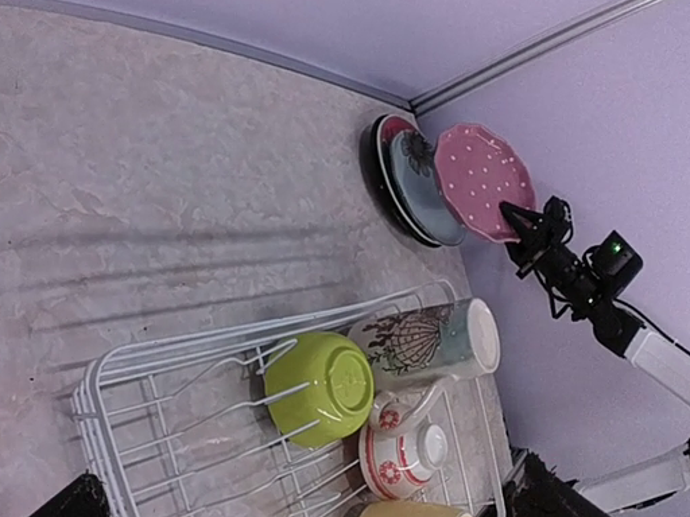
For the rack at (x=224, y=506) to end up horizontally centred in the image, which way sideways does it need to move?
right
How do I get the lime-green bowl at (x=325, y=360) to the location of the rack at (x=224, y=506)? Answer in camera directions: left/right, up/down, forward/back. Give it in centimeters. A rough figure will do.
left 8 centimetres / down 12 centimetres / back 4 centimetres
Is the lime-green bowl at (x=325, y=360) under 6 centimetres across? Reply YES or NO.
NO
